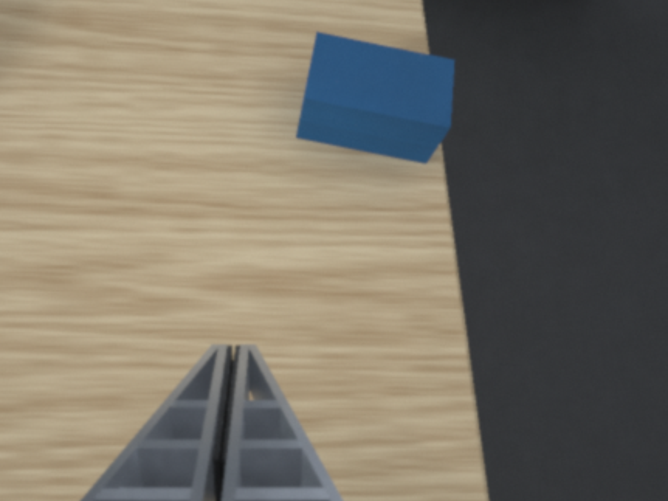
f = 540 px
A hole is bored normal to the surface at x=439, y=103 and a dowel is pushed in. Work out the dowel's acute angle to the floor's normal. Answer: 0 degrees
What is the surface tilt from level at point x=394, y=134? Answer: 90 degrees
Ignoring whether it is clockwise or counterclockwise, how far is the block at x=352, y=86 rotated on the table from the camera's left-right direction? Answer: 8 degrees
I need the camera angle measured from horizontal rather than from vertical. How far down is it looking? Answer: 66 degrees
